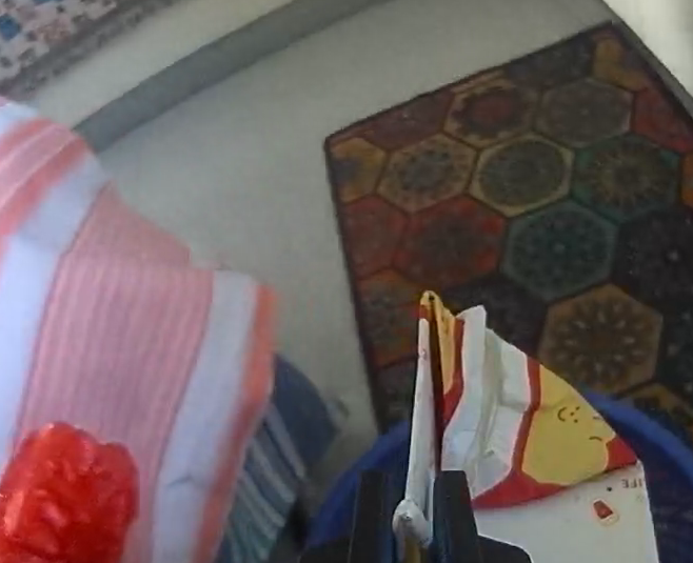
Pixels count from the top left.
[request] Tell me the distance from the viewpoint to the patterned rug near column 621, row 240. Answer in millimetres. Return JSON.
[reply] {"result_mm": 657}
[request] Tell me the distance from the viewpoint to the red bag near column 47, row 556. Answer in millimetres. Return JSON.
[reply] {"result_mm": 122}
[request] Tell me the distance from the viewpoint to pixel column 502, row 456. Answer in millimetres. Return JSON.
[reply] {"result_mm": 144}
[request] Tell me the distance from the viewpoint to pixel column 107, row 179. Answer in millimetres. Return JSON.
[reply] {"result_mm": 459}
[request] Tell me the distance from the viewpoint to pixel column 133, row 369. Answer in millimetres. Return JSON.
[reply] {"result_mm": 283}
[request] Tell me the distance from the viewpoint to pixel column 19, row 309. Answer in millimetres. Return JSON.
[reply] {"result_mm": 256}
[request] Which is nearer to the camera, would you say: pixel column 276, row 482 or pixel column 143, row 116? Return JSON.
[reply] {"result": "pixel column 276, row 482"}
